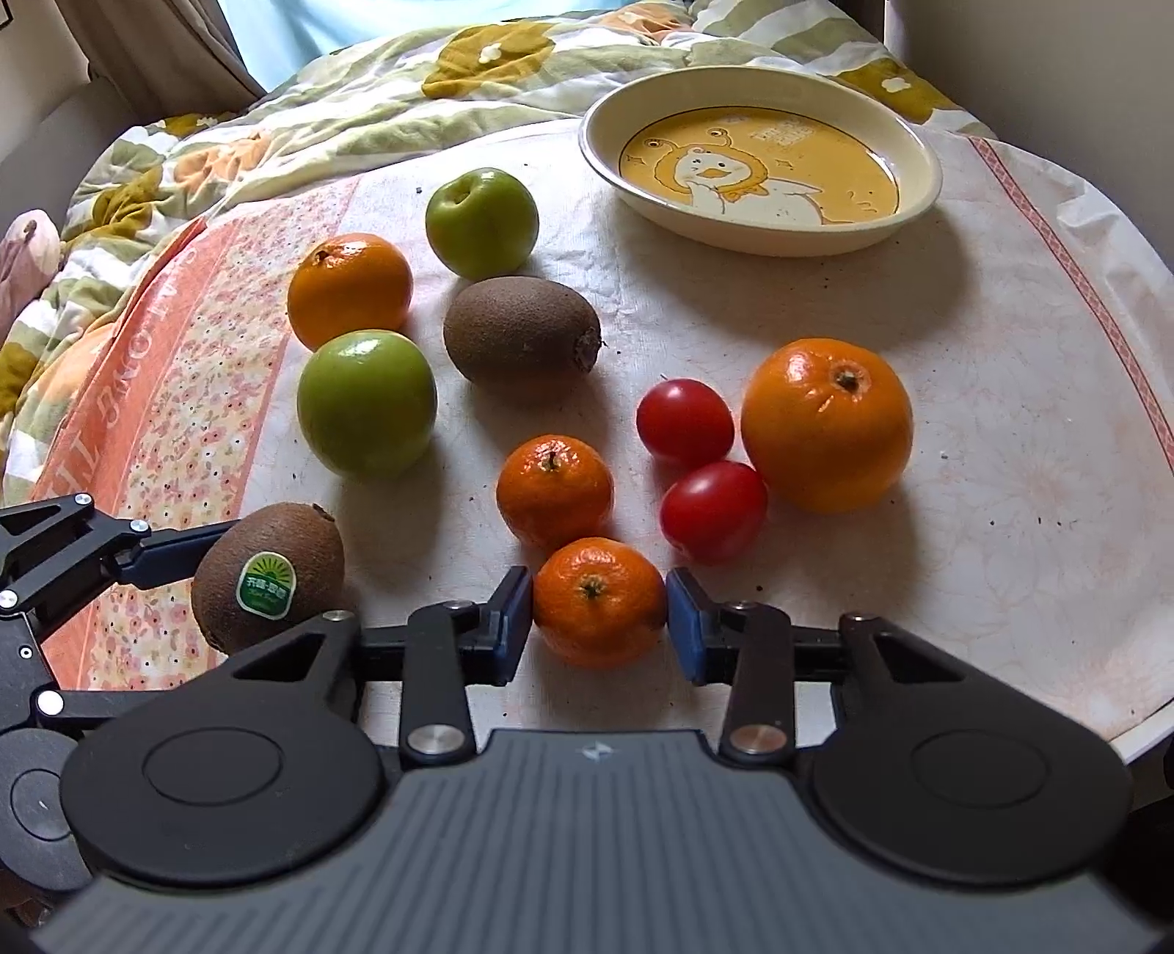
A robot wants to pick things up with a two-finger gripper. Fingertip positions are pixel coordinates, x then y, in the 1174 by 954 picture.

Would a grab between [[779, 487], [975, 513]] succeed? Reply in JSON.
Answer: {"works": false, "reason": "finger_hits_object"}

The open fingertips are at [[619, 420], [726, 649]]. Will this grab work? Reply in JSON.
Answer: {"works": false, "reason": "off_balance"}

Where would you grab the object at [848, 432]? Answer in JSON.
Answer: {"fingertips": [[753, 350], [840, 572]]}

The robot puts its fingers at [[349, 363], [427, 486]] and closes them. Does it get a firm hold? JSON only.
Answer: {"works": true}

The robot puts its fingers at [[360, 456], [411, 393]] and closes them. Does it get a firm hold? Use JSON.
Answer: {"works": false, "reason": "too_narrow"}

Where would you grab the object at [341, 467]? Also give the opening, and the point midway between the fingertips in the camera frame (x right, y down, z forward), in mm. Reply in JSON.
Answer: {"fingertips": [[307, 487], [456, 360]], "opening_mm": 76, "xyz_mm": [-81, -11, 197]}

